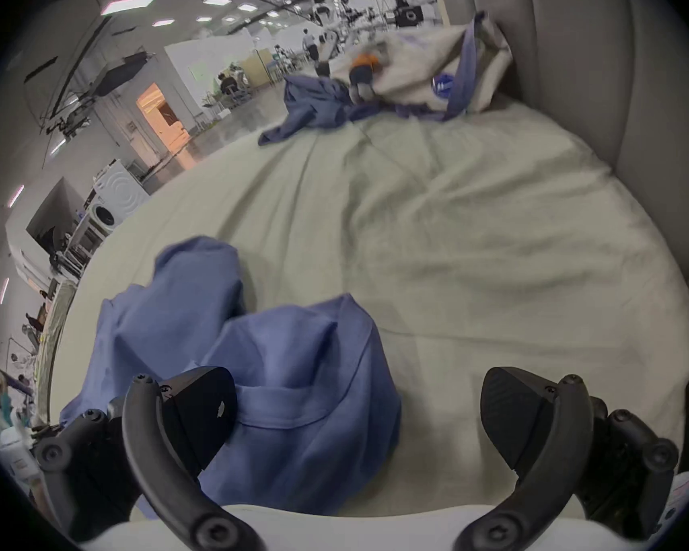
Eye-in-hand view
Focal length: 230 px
Prompt: Which of these is closer to the viewer: the surface at [416, 458] or the surface at [261, 103]?
Response: Between the surface at [416, 458] and the surface at [261, 103], the lens is nearest to the surface at [416, 458].

Prompt: What's the straight distance from the surface at [251, 378] over to the surface at [261, 103]? Answer in centimeters.
Response: A string stretched from the surface at [251, 378] to the surface at [261, 103] would measure 510.2 cm.

Prompt: Where along the depth axis is the surface at [251, 378], counting from the camera? Answer in centimeters.
Response: Relative to the camera, the surface at [251, 378] sits at a depth of 9.6 cm.

Prompt: Please verify whether the lens is less than 20 cm from the surface at [457, 283].
Response: yes

Prompt: How far would I have to move to get from the surface at [457, 283] to the surface at [349, 373] in a straight line? Answer in centimeters.
Response: The surface at [349, 373] lies at a distance from the surface at [457, 283] of about 9.0 cm.

Prompt: Estimate, in the real 3D scene, the distance from the surface at [188, 222] to the surface at [416, 458]. Answer in centimeters.
Response: In the real scene, the surface at [188, 222] and the surface at [416, 458] are separated by 42.7 cm, point to point.

Prompt: Order the surface at [188, 222] and the surface at [349, 373] by distance to the camera: which is closest?
Response: In the depth comparison of the surface at [188, 222] and the surface at [349, 373], the closer one is the surface at [349, 373].

